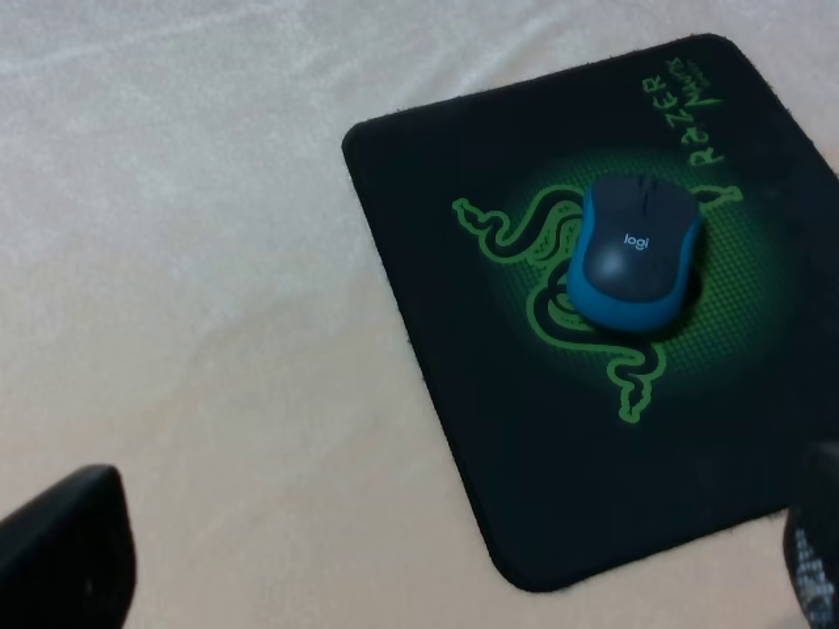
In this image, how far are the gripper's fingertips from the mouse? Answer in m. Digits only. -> 0.263
